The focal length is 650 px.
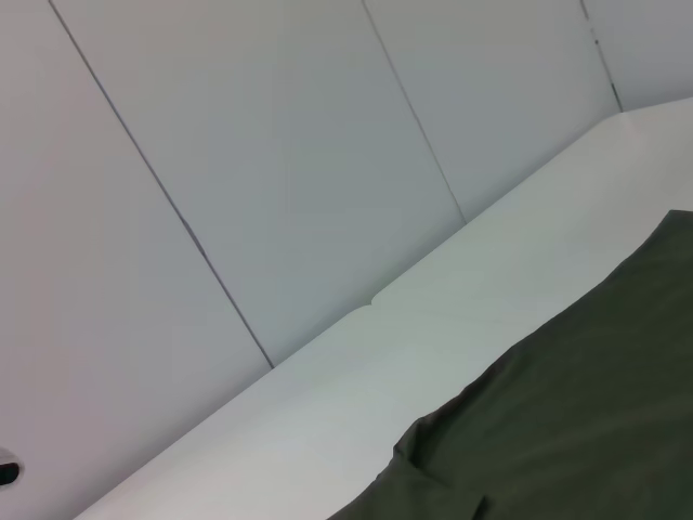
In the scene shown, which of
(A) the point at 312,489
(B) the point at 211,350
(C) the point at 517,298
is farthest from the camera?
(B) the point at 211,350

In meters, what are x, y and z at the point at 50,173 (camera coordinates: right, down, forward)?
(-0.347, -0.102, 0.760)

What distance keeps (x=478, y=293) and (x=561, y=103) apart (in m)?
0.50

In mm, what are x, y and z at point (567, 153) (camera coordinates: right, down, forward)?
(357, -182, 1093)

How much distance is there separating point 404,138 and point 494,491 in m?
0.63

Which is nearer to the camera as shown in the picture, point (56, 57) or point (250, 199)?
point (56, 57)

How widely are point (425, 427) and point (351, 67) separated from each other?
563mm

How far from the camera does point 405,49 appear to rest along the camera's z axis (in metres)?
0.96

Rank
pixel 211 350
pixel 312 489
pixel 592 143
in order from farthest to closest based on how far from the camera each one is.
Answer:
1. pixel 592 143
2. pixel 211 350
3. pixel 312 489

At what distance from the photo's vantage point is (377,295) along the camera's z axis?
0.94 meters

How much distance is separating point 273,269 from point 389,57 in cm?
35.0

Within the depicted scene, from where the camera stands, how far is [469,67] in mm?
1020

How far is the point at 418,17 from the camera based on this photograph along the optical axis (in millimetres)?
967

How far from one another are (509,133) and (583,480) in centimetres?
74.6

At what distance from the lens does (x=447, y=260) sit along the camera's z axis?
92.2cm

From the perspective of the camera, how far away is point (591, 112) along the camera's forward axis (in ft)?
3.77

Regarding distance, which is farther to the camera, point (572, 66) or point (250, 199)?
point (572, 66)

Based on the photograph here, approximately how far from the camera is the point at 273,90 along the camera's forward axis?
0.88 metres

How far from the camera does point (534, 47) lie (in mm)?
1074

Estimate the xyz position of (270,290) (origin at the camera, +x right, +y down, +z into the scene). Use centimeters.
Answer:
(-11.3, 3.8, 90.0)

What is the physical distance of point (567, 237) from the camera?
2.583 feet

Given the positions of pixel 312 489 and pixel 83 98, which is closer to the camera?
pixel 312 489

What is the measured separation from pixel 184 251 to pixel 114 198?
0.11 metres
